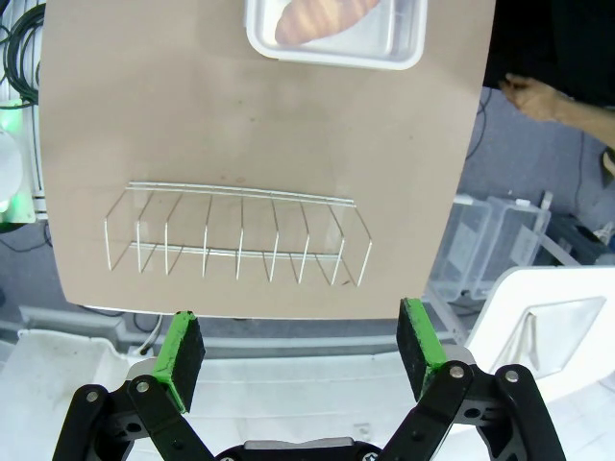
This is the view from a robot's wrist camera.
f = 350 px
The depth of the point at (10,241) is 1.3 metres.
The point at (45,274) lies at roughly 1.4 metres from the camera.
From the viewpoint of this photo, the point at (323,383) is 1.7 metres away.
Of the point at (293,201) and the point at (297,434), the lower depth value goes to the point at (293,201).
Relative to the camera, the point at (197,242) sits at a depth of 0.5 metres.
